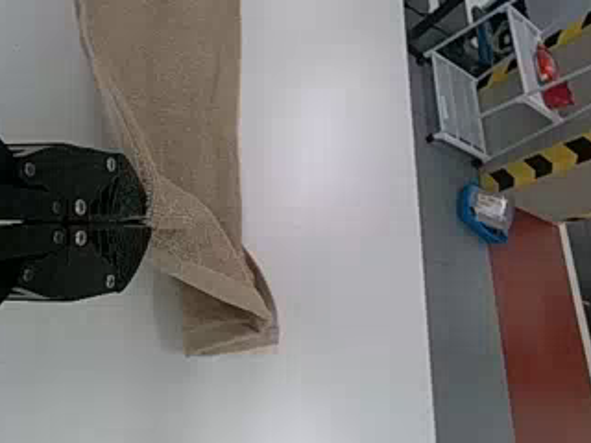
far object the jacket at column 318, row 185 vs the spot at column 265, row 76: not in this picture
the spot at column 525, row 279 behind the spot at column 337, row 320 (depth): 1.8 metres
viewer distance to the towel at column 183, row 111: 0.3 metres
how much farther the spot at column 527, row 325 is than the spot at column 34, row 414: 1.9 metres
